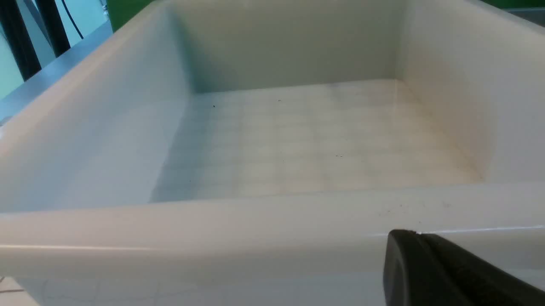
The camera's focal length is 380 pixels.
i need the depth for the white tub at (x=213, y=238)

Roughly 13.7 cm.

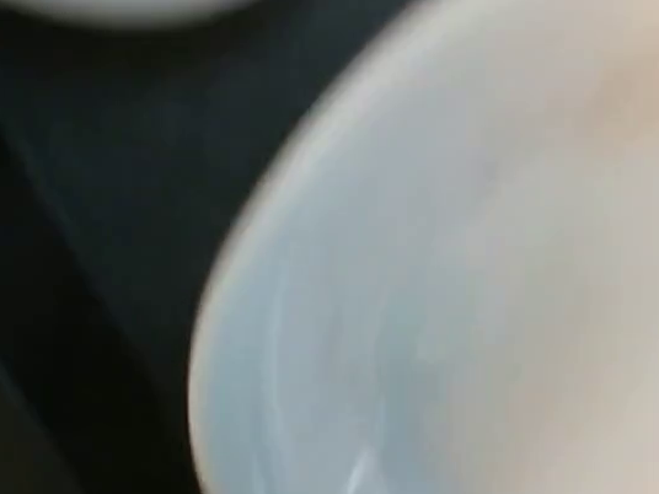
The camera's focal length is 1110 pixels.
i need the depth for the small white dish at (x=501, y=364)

Roughly 20.0 cm.

